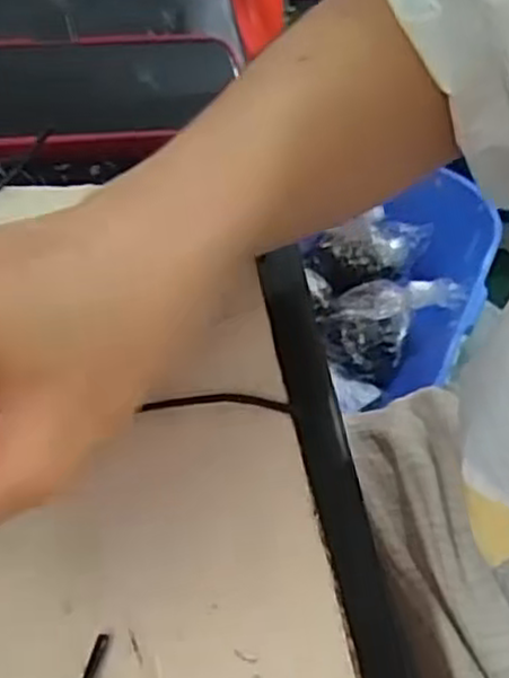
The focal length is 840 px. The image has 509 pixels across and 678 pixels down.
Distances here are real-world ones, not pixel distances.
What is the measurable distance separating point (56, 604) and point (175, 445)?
0.06 meters

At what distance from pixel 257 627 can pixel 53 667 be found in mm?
56

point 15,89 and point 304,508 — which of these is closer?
point 304,508

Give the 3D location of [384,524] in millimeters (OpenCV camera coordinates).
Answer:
(57, 81, 373)

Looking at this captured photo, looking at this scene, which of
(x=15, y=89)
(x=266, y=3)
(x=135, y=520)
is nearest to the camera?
(x=135, y=520)

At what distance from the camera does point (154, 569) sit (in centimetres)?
23.7

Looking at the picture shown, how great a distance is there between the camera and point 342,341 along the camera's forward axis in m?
1.19

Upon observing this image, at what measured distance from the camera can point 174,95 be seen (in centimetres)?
46.4

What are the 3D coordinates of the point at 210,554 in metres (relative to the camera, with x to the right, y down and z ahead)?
(-0.013, 0.063, 0.243)

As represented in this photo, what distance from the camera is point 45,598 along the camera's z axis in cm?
22.4

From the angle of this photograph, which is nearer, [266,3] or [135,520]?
[135,520]

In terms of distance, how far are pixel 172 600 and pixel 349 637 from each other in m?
0.05

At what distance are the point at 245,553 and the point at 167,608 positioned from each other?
0.03 m

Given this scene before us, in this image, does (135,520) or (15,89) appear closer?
(135,520)

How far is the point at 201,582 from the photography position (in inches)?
9.33

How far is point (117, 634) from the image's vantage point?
22.3 cm

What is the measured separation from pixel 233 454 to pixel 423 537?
5.96 inches

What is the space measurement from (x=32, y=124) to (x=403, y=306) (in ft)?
2.72

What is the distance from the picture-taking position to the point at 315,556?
0.816 ft

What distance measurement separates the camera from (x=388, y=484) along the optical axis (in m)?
0.40

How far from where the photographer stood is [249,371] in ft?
0.93

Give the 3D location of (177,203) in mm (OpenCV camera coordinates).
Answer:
(-20, -35, 213)

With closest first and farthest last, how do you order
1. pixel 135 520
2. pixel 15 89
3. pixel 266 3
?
pixel 135 520
pixel 15 89
pixel 266 3
